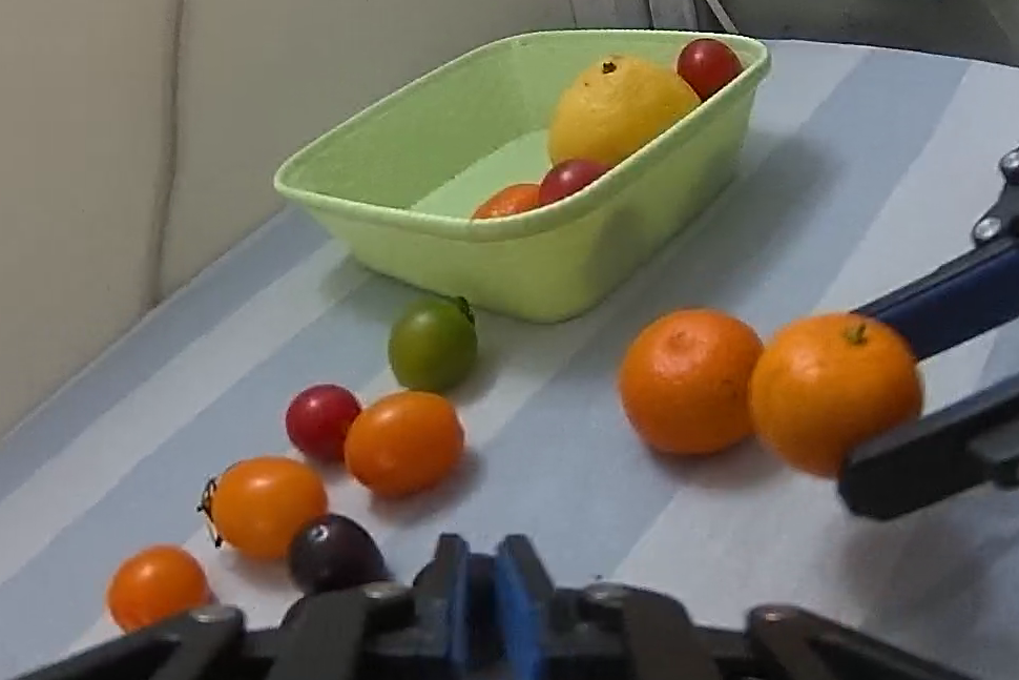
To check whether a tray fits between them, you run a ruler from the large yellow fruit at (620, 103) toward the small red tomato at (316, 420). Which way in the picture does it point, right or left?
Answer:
Left
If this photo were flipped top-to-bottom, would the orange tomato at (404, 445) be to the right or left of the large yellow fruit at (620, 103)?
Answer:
Left
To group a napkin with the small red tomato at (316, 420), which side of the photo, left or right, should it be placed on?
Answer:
Left
